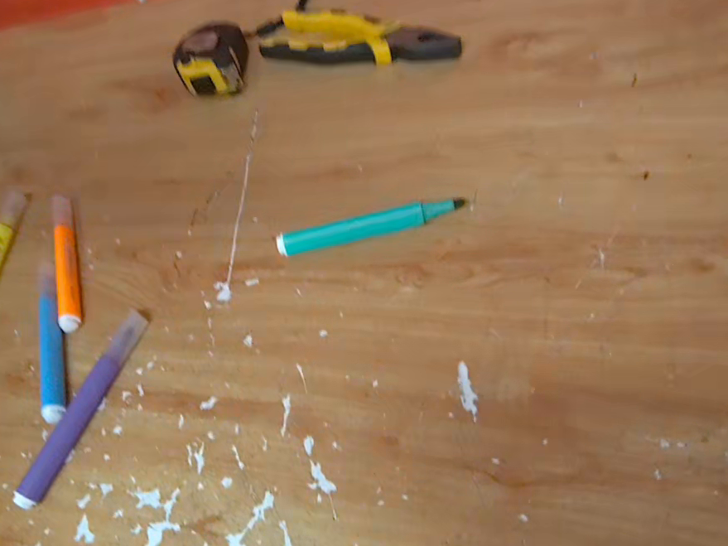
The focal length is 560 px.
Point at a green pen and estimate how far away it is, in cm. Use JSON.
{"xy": [368, 228], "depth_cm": 36.3}
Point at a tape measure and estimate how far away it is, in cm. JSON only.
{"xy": [209, 60], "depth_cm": 47.5}
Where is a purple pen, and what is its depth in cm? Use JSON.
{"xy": [80, 410], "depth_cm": 36.6}
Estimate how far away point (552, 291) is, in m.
0.310
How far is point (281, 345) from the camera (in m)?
0.350
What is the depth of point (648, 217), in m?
0.312
